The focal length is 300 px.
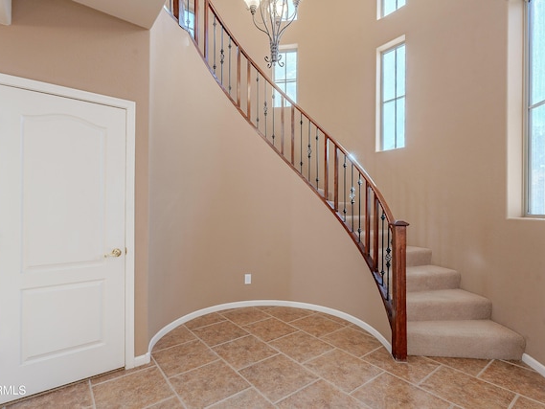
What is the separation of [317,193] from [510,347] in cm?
231

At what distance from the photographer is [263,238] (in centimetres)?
393

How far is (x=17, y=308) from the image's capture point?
1.96 m

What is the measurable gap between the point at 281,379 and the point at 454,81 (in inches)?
145

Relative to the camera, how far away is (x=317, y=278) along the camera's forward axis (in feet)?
12.4

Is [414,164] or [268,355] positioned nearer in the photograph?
[268,355]

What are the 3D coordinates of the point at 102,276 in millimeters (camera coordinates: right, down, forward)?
(-1327, 562, 2292)

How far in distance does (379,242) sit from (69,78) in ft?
12.0

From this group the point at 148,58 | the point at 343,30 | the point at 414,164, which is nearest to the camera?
the point at 148,58

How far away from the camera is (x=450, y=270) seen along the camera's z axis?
3469 mm

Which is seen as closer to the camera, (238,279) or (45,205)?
(45,205)

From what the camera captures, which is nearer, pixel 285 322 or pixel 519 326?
pixel 519 326

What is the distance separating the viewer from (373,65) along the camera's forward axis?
4.64 meters

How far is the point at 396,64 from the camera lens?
4.47 m

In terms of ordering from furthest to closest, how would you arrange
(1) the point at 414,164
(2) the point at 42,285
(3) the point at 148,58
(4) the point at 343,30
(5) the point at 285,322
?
1. (4) the point at 343,30
2. (1) the point at 414,164
3. (5) the point at 285,322
4. (3) the point at 148,58
5. (2) the point at 42,285

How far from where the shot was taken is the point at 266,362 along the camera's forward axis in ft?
8.39

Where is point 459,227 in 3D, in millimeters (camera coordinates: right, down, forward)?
(2118, 262, 3454)

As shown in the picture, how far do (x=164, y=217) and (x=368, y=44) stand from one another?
4.04 metres

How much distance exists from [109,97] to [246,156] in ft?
5.96

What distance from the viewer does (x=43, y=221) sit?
205 cm

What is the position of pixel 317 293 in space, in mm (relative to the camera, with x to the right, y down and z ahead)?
(569, 1132, 3806)

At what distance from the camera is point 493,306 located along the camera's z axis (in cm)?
302

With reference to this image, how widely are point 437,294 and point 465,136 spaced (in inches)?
69.8
